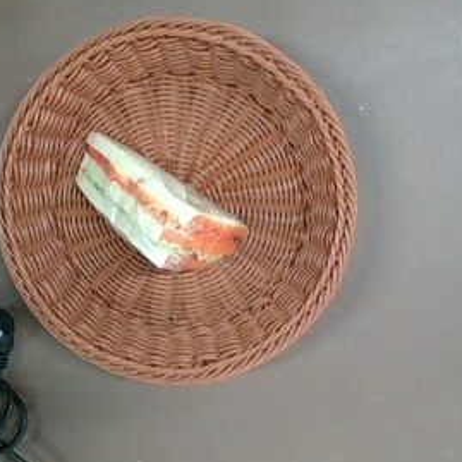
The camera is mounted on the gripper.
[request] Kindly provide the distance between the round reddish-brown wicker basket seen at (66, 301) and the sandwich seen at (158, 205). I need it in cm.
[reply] Approx. 15.0 cm
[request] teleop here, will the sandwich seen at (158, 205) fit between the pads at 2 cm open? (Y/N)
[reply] N
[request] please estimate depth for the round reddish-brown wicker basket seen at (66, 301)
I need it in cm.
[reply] Approx. 57.3 cm
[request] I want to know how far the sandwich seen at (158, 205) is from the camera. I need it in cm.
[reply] Approx. 47.5 cm
